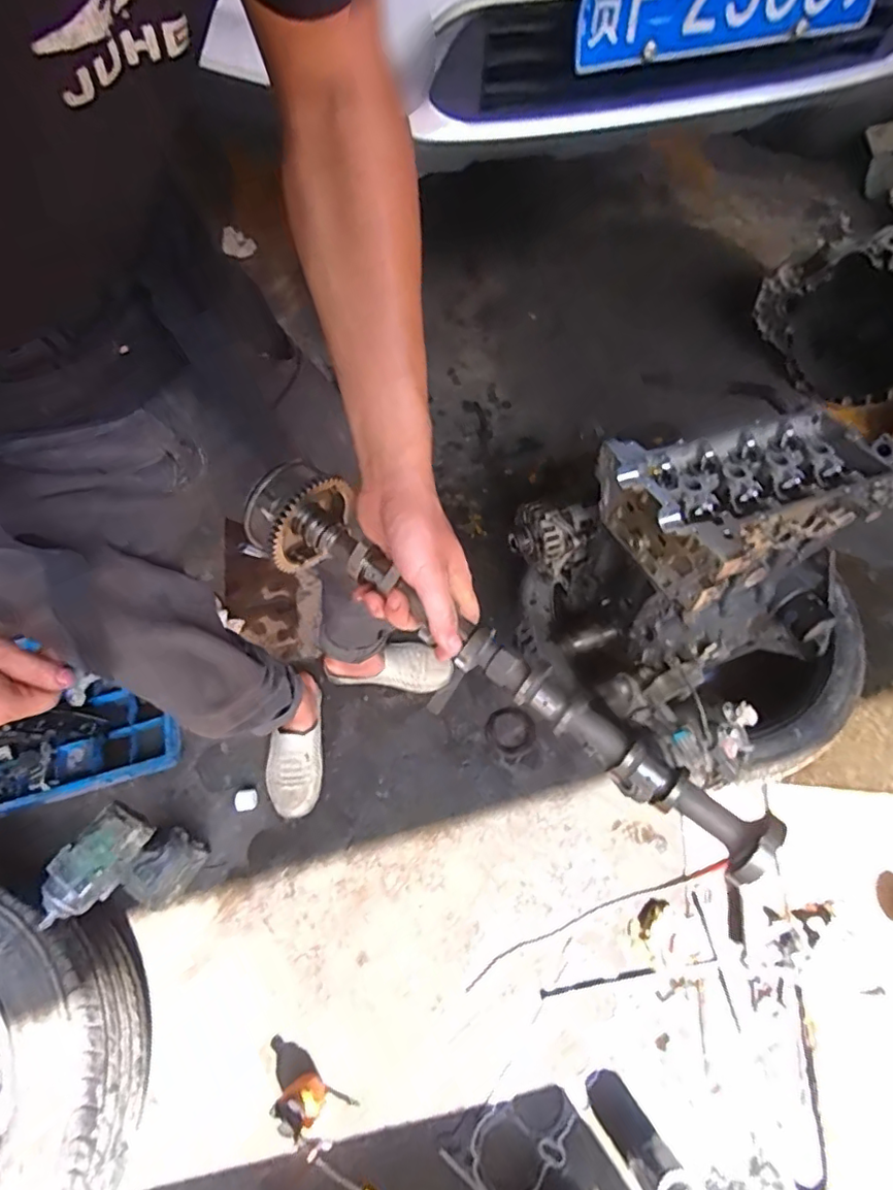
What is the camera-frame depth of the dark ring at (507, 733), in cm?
114.6
